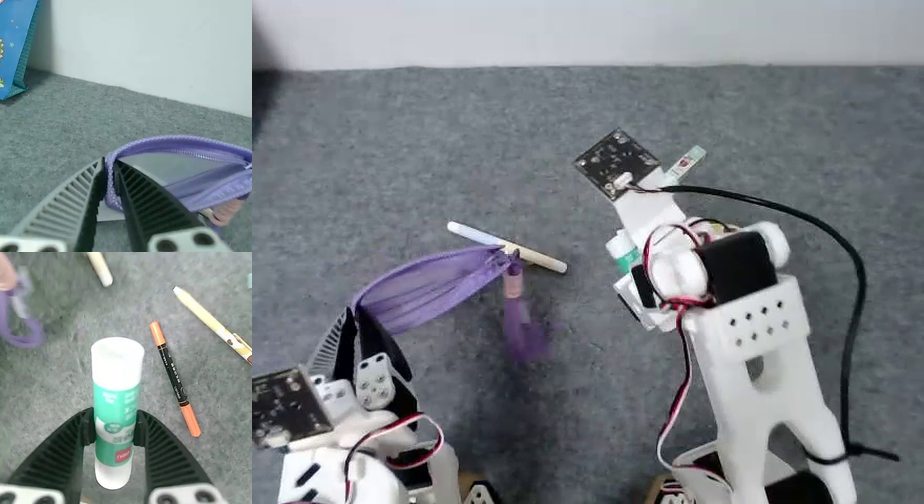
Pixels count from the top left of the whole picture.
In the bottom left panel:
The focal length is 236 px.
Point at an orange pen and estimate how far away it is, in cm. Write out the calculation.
Position in the image: (174, 378)
Endpoints: (152, 322), (197, 436)
Span in pixels = √((197 − 152)² + (436 − 322)²) = 123 px
Real span ≈ 13.9 cm
Depth = focal length × real span / span in pixels = 236 × 13.9 / 123 = 26.7 cm
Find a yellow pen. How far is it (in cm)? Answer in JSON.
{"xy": [219, 328], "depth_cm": 26.5}
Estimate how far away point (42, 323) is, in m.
0.250
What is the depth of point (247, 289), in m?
0.271
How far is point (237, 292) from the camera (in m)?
0.270
